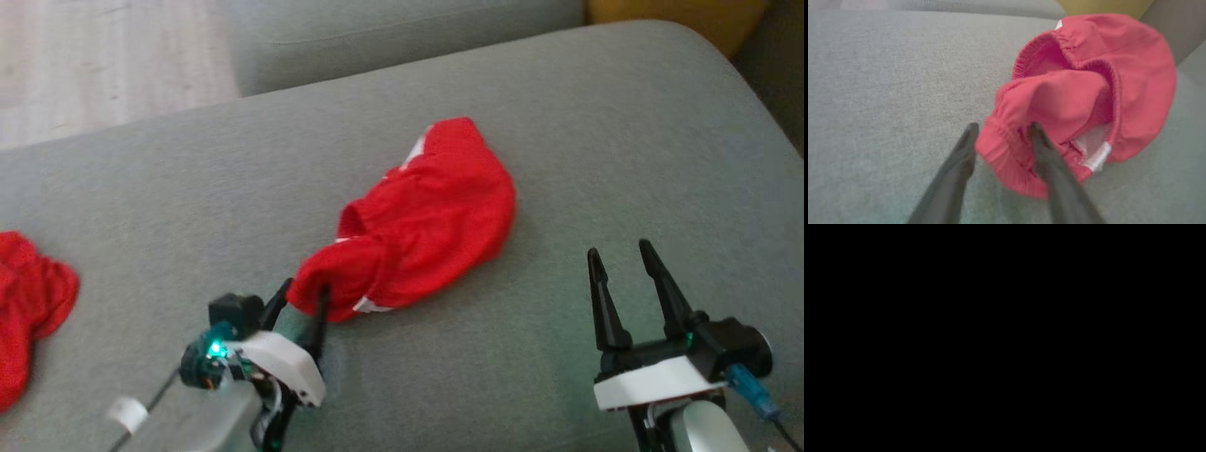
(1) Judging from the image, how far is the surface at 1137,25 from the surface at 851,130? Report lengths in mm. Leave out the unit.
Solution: 279
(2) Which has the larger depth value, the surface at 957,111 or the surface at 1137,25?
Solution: surface at 1137,25
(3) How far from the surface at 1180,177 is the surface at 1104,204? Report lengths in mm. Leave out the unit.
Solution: 127
